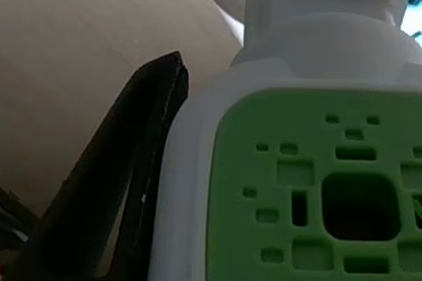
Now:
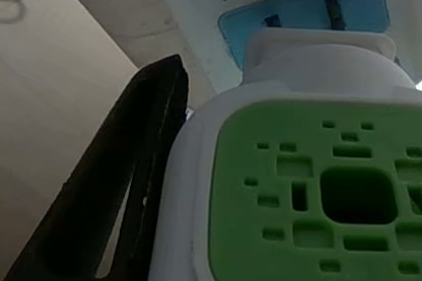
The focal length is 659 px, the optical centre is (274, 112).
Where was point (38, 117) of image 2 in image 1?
[39, 5]
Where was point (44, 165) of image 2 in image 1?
[42, 55]
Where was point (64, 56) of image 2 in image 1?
out of view
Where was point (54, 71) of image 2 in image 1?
out of view
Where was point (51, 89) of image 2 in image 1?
out of view
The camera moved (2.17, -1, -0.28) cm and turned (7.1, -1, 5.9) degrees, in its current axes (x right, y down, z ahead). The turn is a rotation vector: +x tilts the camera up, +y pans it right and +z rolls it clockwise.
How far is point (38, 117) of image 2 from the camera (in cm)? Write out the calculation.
In image 1: (39, 5)
Lens distortion: small
With the camera's turn undone = (39, 5) rotated by (-7.1, 1, -5.9) degrees = (49, 111)
Parallax in x = 49 - 38 = 11 px
Pixels from centre = 49 - 274 = -225 px
Depth = (focal length * move right - pixels from centre * move ahead) / parallax = (659 * 2.17 - (-225) * (-0.28)) / 11 = (1430.03 - 63) / 11 = 1367.03 / 11 = 124.3 cm
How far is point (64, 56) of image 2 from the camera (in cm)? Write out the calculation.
In image 1: out of view, so can't triangulate
Depth by eye: about 112.6 cm
